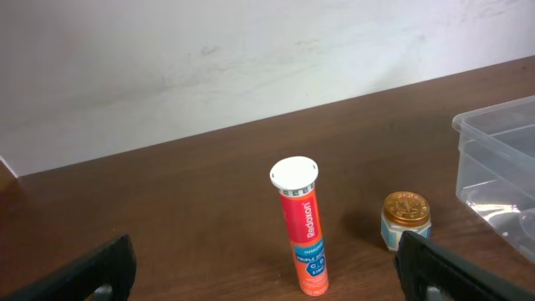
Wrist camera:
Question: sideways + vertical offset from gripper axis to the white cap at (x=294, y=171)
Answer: Right by 1.8 cm, down by 2.1 cm.

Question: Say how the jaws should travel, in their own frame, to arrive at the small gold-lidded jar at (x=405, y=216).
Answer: Right by 12.2 cm, down by 8.5 cm, forward by 12.0 cm.

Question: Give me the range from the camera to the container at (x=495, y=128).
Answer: ~28.2 cm.

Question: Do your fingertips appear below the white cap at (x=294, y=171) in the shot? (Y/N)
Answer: Y.

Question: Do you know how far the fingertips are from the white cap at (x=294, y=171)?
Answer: ~9.1 cm.

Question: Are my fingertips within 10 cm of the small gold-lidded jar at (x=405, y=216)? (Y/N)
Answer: N.

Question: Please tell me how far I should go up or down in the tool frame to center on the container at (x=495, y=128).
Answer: Down by 3.1 cm.

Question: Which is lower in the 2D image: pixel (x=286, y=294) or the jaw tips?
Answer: Pixel (x=286, y=294).

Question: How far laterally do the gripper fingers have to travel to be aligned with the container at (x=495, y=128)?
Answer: Right by 23.8 cm.

